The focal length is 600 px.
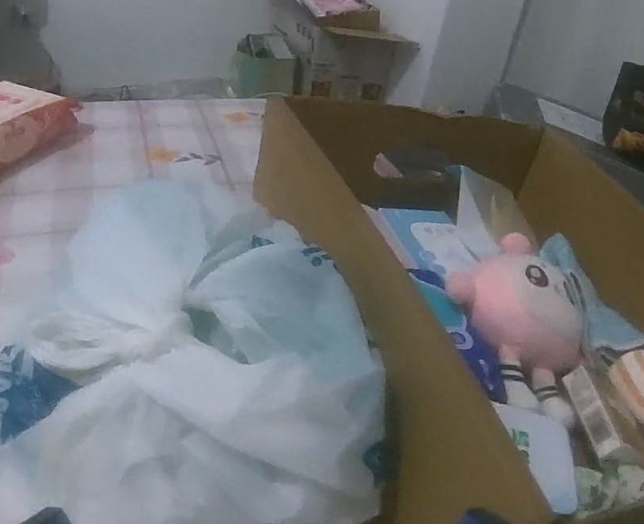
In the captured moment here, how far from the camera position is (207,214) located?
0.318 m

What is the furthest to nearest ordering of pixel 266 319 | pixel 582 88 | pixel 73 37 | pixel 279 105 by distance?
pixel 73 37
pixel 582 88
pixel 279 105
pixel 266 319

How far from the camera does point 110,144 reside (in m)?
0.603

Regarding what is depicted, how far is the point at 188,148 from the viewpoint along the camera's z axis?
0.619 m

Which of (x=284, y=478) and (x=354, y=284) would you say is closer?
(x=284, y=478)

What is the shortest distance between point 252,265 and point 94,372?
9.0 cm

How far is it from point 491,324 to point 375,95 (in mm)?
1726

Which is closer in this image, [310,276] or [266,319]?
[266,319]

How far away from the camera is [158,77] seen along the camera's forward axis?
6.721 ft

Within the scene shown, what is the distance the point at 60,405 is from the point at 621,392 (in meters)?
0.366

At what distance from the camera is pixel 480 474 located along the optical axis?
0.713 ft

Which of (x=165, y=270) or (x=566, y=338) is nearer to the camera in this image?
(x=165, y=270)

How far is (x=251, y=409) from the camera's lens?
0.225 meters

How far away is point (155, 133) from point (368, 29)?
4.553ft

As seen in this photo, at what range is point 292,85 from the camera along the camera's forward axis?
6.271ft

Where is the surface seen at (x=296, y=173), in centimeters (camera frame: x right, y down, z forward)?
(-1.7, -6.0, 40.3)

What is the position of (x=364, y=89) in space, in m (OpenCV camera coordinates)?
(0.147, -0.587, 1.957)

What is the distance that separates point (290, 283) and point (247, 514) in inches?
4.25

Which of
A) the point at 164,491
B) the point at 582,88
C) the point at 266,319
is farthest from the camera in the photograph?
the point at 582,88

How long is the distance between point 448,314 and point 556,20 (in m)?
1.627

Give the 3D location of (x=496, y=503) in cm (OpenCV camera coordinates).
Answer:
(6.8, 8.9, 20.7)

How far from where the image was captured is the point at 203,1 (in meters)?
1.949

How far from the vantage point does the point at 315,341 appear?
0.871 ft
